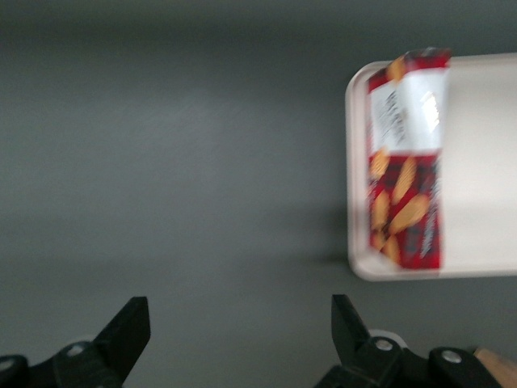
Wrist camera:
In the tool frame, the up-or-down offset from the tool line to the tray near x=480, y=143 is 8 cm up.
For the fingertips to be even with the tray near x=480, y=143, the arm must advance 24 cm.
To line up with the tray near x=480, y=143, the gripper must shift right.
